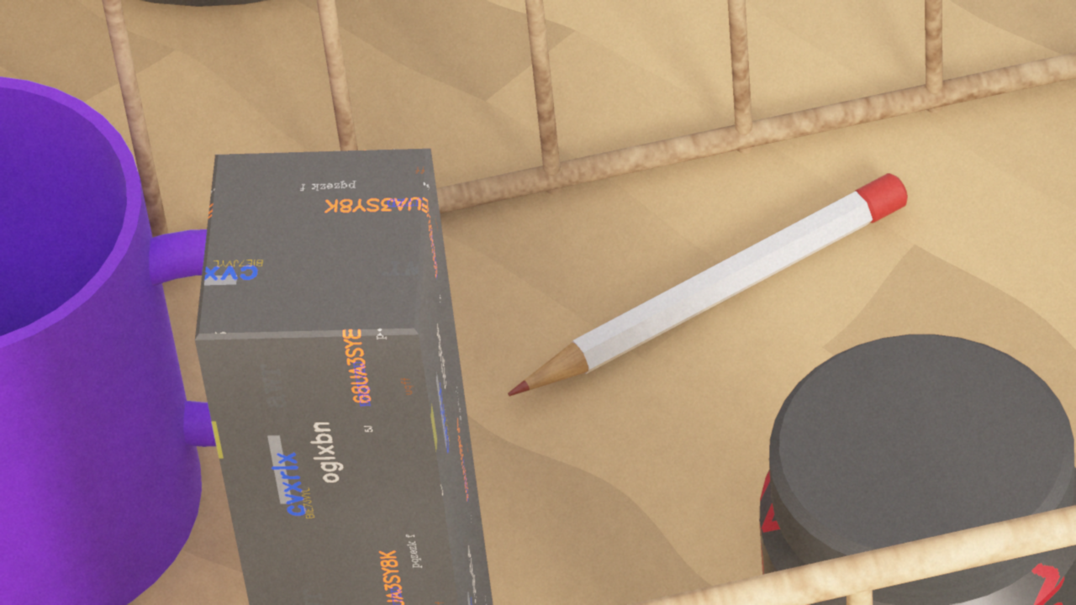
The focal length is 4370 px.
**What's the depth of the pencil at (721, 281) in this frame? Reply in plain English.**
102cm or so.

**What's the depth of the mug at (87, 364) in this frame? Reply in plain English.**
92cm or so.

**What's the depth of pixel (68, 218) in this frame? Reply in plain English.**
98cm or so.

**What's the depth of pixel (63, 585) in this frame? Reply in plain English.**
96cm or so.

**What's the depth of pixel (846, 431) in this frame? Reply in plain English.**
82cm or so.

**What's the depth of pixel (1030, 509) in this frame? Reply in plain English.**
80cm or so.

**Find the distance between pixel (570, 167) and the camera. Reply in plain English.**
Approximately 104cm.

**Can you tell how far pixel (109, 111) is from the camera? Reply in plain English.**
About 108cm.

